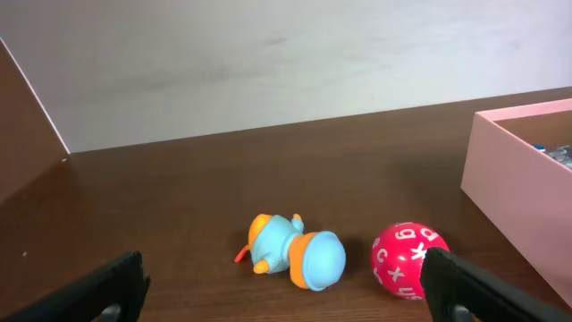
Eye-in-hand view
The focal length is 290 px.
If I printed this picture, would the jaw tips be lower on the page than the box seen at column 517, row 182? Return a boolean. True.
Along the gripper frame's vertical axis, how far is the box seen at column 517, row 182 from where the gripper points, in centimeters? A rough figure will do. The up/down offset of the box seen at column 517, row 182 from the tool axis, in the gripper frame, is 6 centimeters down.
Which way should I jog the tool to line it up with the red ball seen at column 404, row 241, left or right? To bring the tool in line with the red ball seen at column 404, row 241, nudge it right.
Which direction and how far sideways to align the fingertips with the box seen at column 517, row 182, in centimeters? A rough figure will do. For the fingers to line up with the box seen at column 517, row 182, the hand should shift 21 centimeters right.
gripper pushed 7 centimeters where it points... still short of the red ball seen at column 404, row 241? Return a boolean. true
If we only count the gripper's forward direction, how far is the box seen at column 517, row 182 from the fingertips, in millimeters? The along-axis distance from the fingertips to the box seen at column 517, row 182 works out to 156 millimeters.
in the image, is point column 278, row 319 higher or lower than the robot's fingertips Point column 278, row 319 is lower in the image.
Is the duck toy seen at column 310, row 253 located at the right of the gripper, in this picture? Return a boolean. true
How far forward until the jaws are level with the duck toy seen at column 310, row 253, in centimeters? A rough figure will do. The approach-axis offset between the TCP and the duck toy seen at column 310, row 253 is 12 centimeters.
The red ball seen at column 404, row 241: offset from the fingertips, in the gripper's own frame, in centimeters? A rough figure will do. The fingertips will meet the red ball seen at column 404, row 241 after a gripper-frame move of 9 centimeters right, 9 centimeters down and 11 centimeters forward.
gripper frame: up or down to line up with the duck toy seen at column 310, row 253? To aim directly at the duck toy seen at column 310, row 253, the end effector must shift, in its own frame, down.
